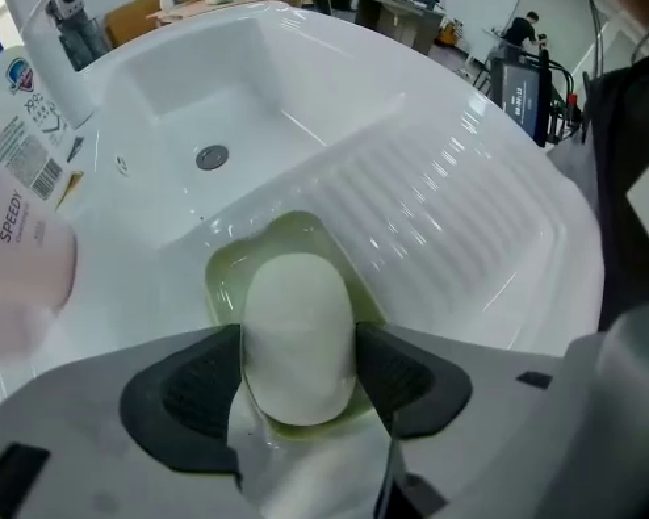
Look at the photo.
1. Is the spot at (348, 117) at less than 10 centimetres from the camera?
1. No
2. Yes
1
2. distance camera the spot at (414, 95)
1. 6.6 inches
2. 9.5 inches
1
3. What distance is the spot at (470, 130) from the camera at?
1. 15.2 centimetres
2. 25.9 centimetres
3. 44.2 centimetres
1
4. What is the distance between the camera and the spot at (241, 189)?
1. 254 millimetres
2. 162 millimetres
1
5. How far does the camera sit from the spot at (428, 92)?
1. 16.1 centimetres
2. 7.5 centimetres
1
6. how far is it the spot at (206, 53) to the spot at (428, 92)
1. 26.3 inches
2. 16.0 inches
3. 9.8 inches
2
